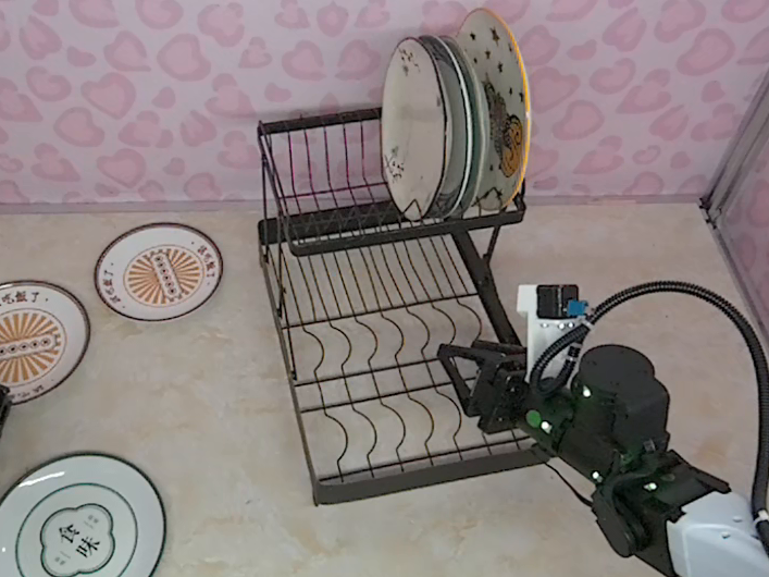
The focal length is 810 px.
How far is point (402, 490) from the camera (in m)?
0.916
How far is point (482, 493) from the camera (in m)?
0.938
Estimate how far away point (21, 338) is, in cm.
107.6
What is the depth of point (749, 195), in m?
1.198
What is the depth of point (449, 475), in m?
0.926
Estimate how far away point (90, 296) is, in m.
1.118
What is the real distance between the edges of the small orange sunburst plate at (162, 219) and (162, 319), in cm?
16.2
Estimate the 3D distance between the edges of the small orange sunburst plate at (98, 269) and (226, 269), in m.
0.180
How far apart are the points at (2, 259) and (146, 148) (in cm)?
26.4
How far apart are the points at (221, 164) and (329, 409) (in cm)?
42.4
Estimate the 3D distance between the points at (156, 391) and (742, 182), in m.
0.901
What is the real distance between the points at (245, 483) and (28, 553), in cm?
24.9
